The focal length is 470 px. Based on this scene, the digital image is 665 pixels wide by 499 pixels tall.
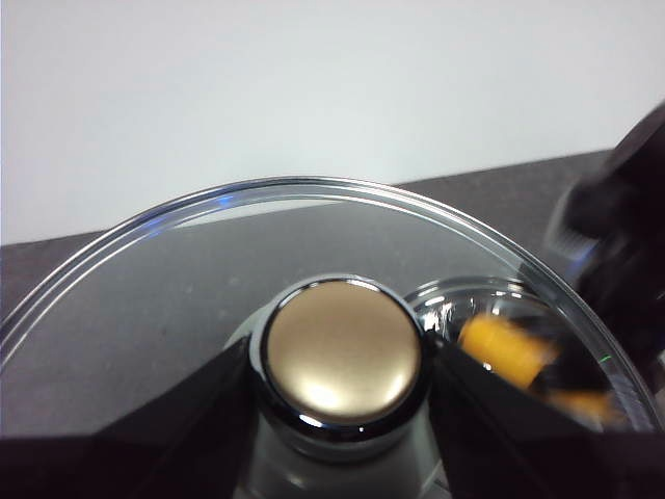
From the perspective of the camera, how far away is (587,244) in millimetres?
313

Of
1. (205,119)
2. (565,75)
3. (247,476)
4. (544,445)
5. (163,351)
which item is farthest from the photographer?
(565,75)

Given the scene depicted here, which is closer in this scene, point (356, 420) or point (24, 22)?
point (356, 420)

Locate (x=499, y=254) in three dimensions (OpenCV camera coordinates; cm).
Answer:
(7.0, 0.2, 20.7)

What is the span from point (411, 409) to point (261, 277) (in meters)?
0.636

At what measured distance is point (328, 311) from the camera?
0.351ft

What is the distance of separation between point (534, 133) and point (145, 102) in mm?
693

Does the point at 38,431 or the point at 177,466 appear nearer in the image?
the point at 177,466

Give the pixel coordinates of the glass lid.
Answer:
(188, 281)

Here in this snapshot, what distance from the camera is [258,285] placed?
702 mm

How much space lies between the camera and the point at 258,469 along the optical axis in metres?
0.113

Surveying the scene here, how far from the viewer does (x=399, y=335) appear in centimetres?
10.3

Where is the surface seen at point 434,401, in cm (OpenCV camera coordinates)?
(2.2, 3.6, 11.1)

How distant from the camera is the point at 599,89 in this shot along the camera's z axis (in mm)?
885

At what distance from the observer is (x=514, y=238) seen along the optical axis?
2.460 feet

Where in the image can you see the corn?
(504, 348)

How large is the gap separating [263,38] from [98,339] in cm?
48.7

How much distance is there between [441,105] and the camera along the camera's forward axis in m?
0.832

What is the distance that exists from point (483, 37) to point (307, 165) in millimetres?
361
